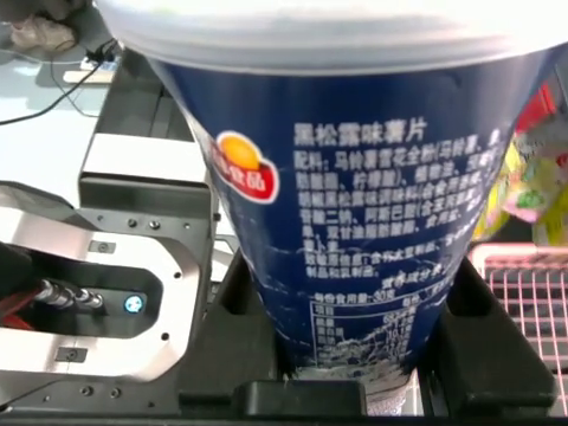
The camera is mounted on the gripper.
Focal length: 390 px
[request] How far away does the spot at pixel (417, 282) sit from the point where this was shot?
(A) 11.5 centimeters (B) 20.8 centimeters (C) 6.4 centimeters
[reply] (C)
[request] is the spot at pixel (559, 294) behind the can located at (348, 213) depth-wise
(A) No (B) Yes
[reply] (B)
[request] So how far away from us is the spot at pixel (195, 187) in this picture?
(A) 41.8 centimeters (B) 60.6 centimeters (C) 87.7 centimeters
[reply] (A)
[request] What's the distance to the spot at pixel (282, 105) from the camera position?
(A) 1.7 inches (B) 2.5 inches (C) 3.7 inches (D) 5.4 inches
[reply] (A)
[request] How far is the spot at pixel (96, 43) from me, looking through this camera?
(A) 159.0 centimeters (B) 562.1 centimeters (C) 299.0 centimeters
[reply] (A)
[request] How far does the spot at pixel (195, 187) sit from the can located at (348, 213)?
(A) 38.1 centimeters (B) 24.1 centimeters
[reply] (A)
